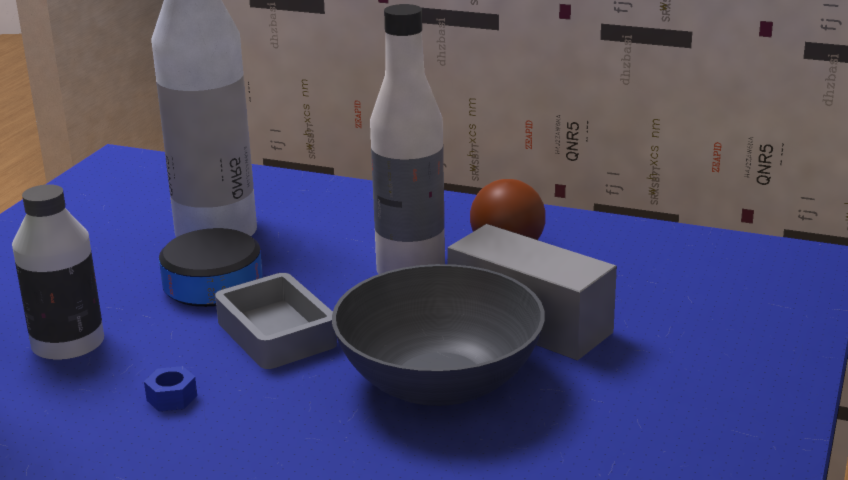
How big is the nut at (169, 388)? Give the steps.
Actual size ≈ 3.6 cm
Endpoints: (145, 391), (195, 386)
Size in the image = √((195 - 145)² + (391 - 386)²) = 50 px
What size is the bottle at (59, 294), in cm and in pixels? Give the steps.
Actual size ≈ 13.6 cm
Endpoints: (40, 185), (71, 357)
Size in the image = √((71 - 40)² + (357 - 185)²) = 175 px
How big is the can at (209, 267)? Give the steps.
Actual size ≈ 8.2 cm
Endpoints: (161, 273), (260, 261)
Size in the image = √((260 - 161)² + (273 - 261)²) = 100 px
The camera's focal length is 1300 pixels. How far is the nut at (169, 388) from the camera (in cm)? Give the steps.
Depth = focal length × actual size / size in the image = 1300 × 3.6 / 50 = 93.6 cm
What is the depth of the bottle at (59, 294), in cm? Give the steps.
Depth = focal length × actual size / size in the image = 1300 × 13.6 / 175 = 101.0 cm
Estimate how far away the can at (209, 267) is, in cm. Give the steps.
Depth = focal length × actual size / size in the image = 1300 × 8.2 / 100 = 106.6 cm
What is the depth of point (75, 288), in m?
0.989
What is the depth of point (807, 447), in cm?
88.5
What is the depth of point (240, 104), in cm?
114.0
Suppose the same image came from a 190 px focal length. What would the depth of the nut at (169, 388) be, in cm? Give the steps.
Depth = focal length × actual size / size in the image = 190 × 3.6 / 50 = 13.7 cm
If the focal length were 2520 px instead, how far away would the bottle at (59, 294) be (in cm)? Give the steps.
Depth = focal length × actual size / size in the image = 2520 × 13.6 / 175 = 195.8 cm
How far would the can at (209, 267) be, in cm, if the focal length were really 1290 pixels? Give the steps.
Depth = focal length × actual size / size in the image = 1290 × 8.2 / 100 = 105.8 cm
